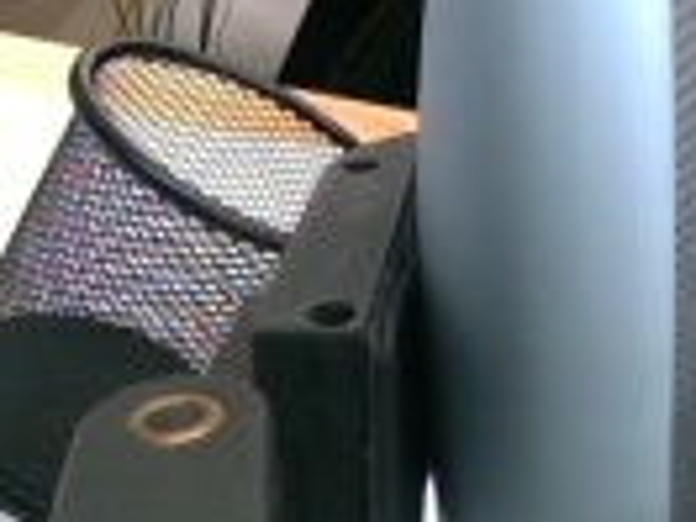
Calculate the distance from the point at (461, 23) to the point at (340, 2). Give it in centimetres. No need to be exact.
152 cm
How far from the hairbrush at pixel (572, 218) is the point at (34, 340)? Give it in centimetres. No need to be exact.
23 cm
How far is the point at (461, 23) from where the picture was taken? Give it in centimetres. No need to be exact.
8 cm
